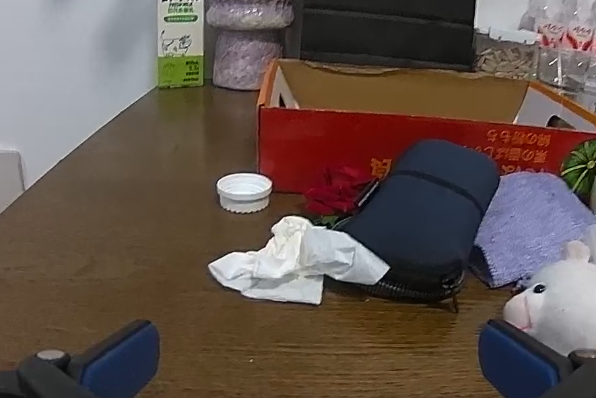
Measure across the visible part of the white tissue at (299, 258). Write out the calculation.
Real size: about 5.0 cm
Edge pixels: (295, 301), (303, 218)
Size in pixels = sqrt((303 - 295)^2 + (301 - 218)^2) = 83 px
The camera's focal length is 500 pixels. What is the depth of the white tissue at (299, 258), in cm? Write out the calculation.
Distance = focal length * real size / size in pixels = 500 * 5.0 / 83 = 30.1 cm
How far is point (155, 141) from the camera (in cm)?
51.1
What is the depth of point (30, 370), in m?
0.083
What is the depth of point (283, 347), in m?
0.243
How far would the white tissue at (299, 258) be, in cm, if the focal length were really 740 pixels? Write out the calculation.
Distance = focal length * real size / size in pixels = 740 * 5.0 / 83 = 44.6 cm
